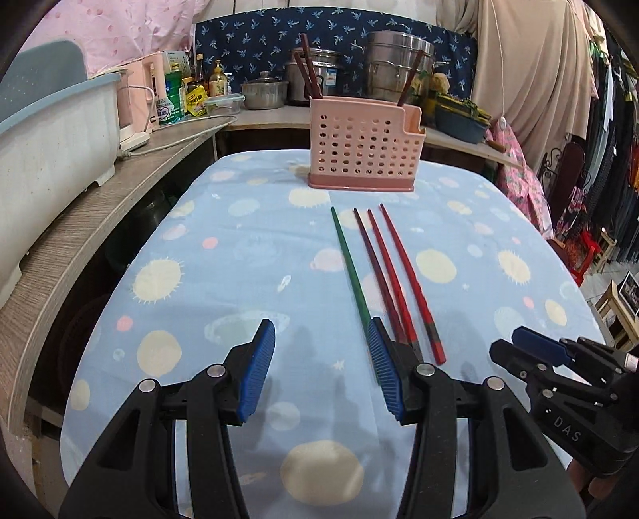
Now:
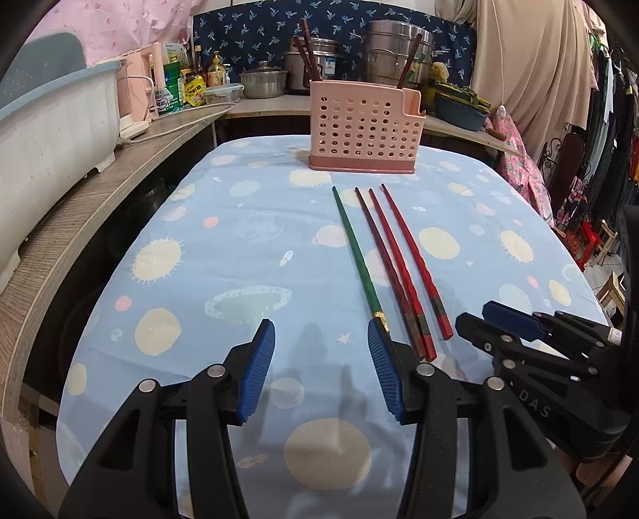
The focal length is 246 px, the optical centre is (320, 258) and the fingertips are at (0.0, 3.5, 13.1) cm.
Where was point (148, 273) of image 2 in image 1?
[148, 293]
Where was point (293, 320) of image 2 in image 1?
[290, 347]
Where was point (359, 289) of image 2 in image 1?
[355, 316]
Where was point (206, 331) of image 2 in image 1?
[206, 354]
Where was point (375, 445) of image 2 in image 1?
[367, 465]
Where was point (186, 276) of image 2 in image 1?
[186, 298]
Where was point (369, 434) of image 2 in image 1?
[361, 456]
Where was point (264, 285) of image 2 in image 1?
[262, 311]
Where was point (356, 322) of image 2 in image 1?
[351, 348]
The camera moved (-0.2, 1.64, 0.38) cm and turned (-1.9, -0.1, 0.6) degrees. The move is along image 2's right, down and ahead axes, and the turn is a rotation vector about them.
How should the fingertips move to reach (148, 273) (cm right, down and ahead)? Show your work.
Same point in image 1: (148, 293)
Lens distortion: too large to triangulate
Depth by eye ≈ 21.1 cm
Right of the camera ≈ -18.0 cm
Down from the camera ≈ 1.5 cm
From the fingertips = (right, down, depth) − fingertips = (-18.0, 1.5, 21.1) − (0.0, 3.5, 13.1) = (-18.0, -2.0, 8.0) cm
Would the fingertips close on that exact spot? no
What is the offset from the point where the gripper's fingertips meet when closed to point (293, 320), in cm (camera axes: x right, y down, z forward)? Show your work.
Same point in image 1: (290, 347)
Lens distortion: too large to triangulate
Depth by eye ≈ 18.7 cm
Right of the camera = (x − centre x) × depth / focal length = (293 − 320) × 18.7 / 246 = -2.1 cm
Down from the camera = (y − centre y) × depth / focal length = (320 − 258) × 18.7 / 246 = 4.7 cm
From the fingertips = (right, down, depth) − fingertips = (-2.1, 4.7, 18.7) − (0.0, 3.5, 13.1) = (-2.1, 1.2, 5.6) cm
Would the fingertips close on that exact spot? no
